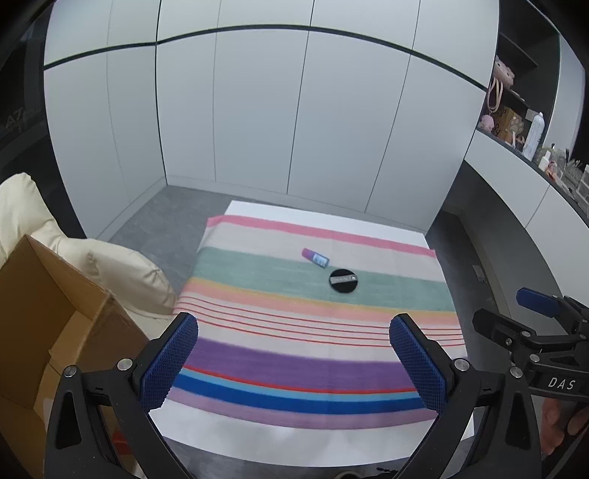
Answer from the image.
In this picture, how far from the camera is the spot at column 334, row 141? Roughly is fine.
approximately 107 cm
Is the black round compact seen at column 343, row 280 more than 80 cm from where the picture was taken? (Y/N)
N
Give the depth of the cream puffy jacket seen at column 118, row 273 relative to the camera. Roughly is fine.
approximately 32 cm
distance from the spot at column 150, row 101 to the white table seen at column 278, row 441? Roughly is fine.
approximately 159 cm
